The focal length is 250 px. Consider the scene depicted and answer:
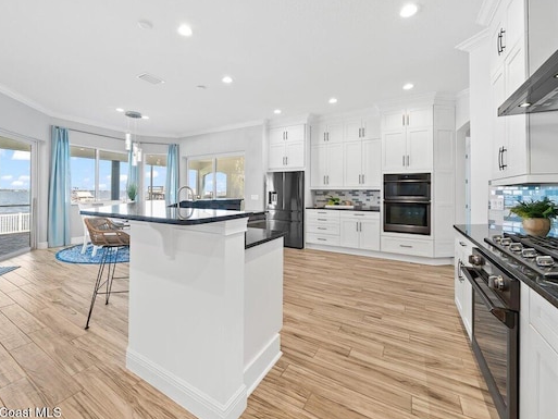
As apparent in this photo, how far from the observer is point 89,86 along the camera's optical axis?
366 centimetres

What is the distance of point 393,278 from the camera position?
374 cm

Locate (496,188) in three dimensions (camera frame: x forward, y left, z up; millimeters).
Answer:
(2754, -2195, 219)

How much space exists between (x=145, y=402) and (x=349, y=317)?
180 centimetres

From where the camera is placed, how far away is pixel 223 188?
22.0ft

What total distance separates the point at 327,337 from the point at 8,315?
2.97m

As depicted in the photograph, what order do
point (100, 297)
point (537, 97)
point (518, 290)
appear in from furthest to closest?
1. point (100, 297)
2. point (537, 97)
3. point (518, 290)

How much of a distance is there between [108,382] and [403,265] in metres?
4.25

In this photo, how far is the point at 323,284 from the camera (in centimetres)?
339

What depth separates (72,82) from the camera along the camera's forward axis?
350 cm

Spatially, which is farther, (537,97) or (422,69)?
(422,69)

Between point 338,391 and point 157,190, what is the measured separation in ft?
22.4

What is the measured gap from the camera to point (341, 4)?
7.05 ft

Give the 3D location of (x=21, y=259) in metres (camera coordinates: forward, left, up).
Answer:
(4.09, 4.44, -0.85)

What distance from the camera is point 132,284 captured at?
1.62m

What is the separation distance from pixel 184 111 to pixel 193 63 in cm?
210

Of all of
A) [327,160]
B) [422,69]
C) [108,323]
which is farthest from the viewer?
[327,160]

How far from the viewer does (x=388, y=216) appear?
186 inches

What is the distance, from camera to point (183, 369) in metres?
1.43

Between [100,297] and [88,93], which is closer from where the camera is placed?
[100,297]

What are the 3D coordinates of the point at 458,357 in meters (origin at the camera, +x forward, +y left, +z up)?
(1.96, -1.27, -1.06)

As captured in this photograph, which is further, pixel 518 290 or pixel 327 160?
pixel 327 160

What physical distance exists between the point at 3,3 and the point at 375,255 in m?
5.73
